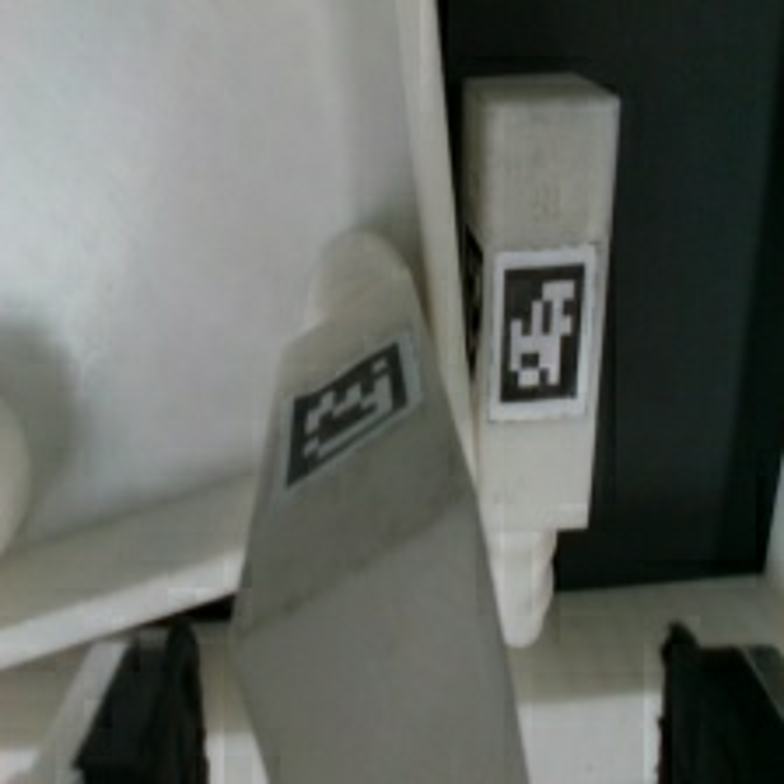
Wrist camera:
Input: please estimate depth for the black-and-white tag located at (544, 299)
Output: 13.4 cm
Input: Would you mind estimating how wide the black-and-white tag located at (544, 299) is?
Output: 2.4 cm
